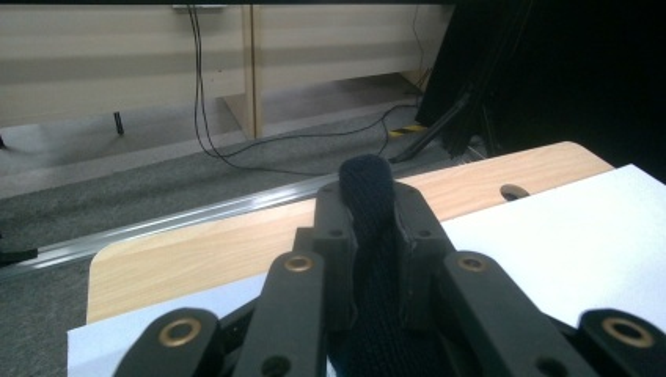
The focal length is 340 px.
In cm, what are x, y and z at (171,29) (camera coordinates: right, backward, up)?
(-53.0, -111.5, 52.4)

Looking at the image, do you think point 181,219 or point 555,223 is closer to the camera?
point 555,223

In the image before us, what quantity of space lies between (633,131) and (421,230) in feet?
4.725

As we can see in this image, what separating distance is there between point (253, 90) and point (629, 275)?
1330 millimetres

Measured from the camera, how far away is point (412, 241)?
0.079 metres

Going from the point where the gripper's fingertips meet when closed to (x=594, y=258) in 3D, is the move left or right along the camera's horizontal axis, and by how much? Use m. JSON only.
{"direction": "right", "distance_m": 0.306}

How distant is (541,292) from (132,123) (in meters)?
1.694

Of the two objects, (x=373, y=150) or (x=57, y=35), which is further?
(x=373, y=150)

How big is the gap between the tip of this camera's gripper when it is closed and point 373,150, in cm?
155.9

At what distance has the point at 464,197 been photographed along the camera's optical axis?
490mm

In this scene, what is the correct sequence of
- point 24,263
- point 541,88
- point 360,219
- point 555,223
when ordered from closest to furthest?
1. point 360,219
2. point 555,223
3. point 24,263
4. point 541,88

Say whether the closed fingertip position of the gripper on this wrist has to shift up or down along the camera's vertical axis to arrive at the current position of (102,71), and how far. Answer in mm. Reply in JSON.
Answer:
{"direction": "up", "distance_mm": 384}

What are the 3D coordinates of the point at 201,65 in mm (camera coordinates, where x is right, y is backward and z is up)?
(-481, -1249, 452)

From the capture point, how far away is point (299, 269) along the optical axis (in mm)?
70

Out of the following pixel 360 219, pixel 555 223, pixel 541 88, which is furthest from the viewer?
pixel 541 88

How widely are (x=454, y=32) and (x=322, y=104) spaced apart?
790 millimetres

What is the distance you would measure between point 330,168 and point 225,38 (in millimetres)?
657

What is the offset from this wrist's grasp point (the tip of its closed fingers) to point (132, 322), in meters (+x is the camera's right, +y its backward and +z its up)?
(-0.179, -0.171, -0.107)

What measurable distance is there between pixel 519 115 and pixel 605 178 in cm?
105.1

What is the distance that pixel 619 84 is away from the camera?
3.698ft

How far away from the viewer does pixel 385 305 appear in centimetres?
8.8

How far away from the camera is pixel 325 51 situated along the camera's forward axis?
4.839 feet

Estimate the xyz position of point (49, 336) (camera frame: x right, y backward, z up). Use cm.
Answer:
(-72.4, -86.5, -38.2)

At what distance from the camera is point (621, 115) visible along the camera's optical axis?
114.3 cm

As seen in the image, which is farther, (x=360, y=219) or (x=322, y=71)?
(x=322, y=71)

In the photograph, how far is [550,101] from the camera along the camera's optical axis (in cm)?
133.8

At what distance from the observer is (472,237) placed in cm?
40.6
